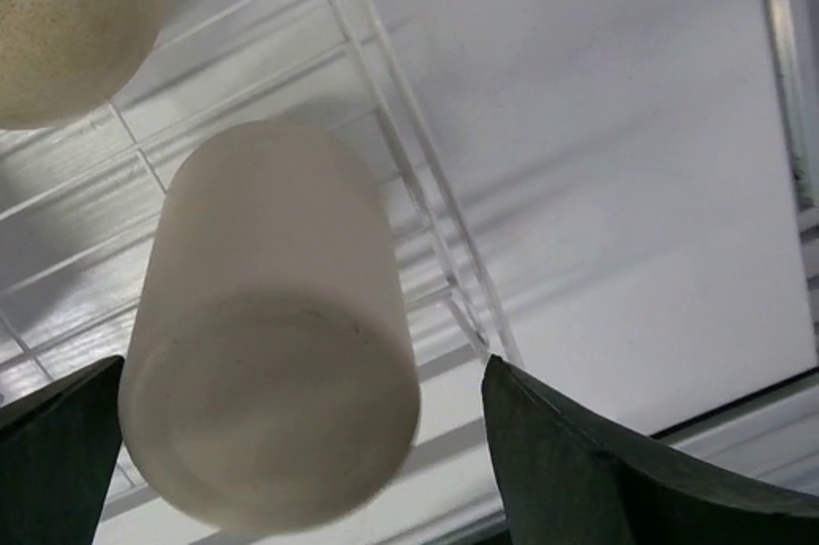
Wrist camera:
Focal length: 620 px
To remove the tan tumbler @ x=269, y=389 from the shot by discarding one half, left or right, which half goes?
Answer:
left
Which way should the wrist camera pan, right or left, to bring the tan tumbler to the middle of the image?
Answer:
left
